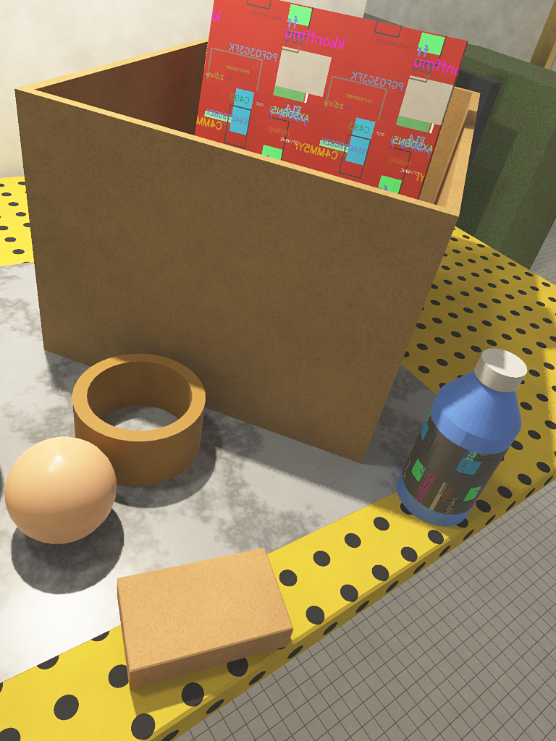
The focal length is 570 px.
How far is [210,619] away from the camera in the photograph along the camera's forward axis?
1.061 feet

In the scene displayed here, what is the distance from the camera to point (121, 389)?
18.10 inches

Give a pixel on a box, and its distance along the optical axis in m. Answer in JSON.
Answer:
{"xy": [327, 90], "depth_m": 0.506}

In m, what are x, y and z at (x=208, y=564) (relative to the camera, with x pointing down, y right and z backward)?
(0.120, -0.043, -0.350)

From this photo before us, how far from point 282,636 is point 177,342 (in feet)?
0.77

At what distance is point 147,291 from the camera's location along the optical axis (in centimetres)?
43.7

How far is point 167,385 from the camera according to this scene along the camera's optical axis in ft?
1.51

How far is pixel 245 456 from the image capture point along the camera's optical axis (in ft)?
1.49

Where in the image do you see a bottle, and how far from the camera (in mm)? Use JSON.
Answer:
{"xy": [463, 440], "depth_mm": 380}

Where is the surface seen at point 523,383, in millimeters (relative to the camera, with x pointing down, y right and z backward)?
(14, 260, -599)

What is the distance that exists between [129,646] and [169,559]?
2.90 inches

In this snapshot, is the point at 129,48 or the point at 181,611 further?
the point at 129,48

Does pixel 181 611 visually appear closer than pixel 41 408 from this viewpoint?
Yes

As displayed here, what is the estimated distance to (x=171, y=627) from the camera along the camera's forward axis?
316mm

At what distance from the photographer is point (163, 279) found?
0.43 metres

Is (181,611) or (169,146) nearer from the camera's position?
(181,611)

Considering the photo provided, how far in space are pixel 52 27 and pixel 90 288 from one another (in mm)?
460

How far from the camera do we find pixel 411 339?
0.63 meters

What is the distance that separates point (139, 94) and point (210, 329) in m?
0.24
